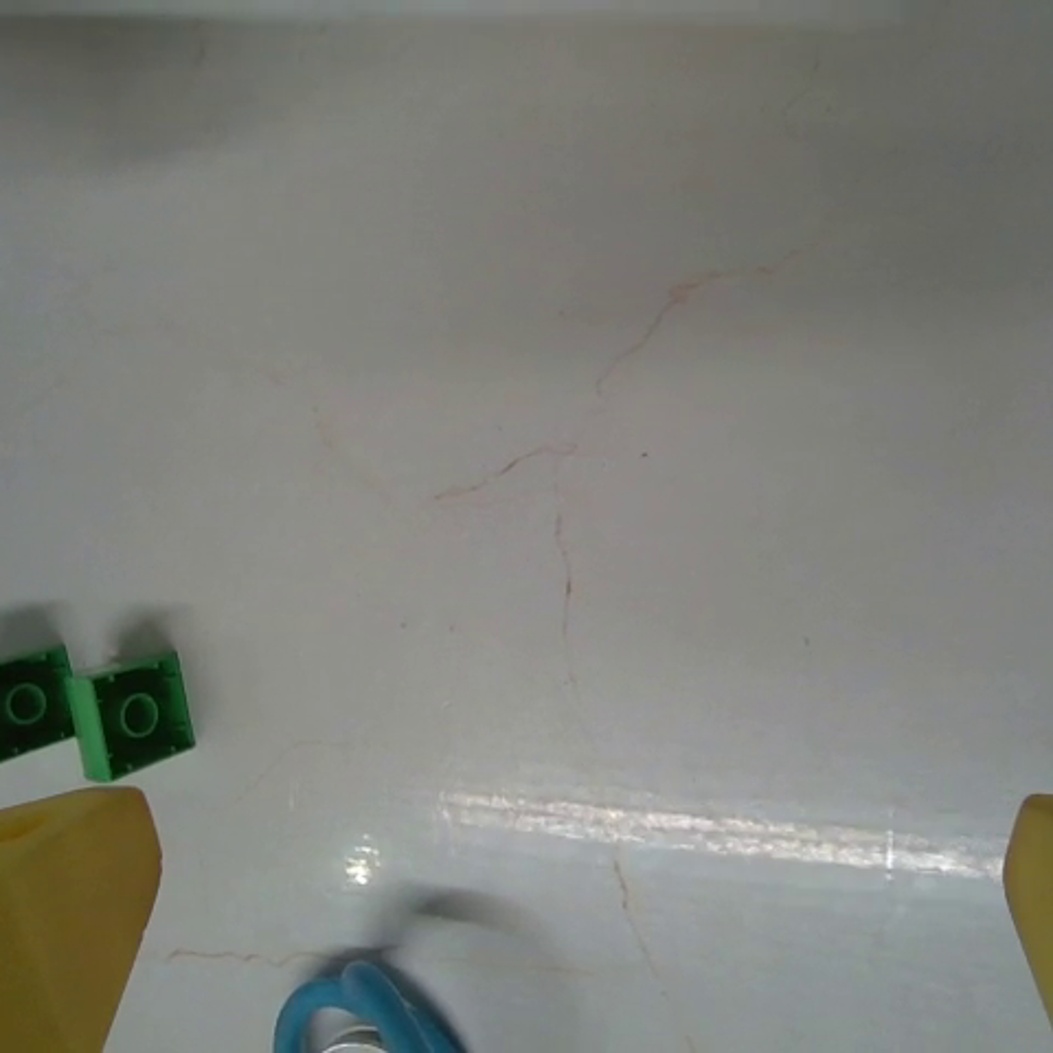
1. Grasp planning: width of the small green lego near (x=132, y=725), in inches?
About 1.2 inches across.
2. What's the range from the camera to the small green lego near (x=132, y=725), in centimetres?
It's roughly 26.1 centimetres from the lens.
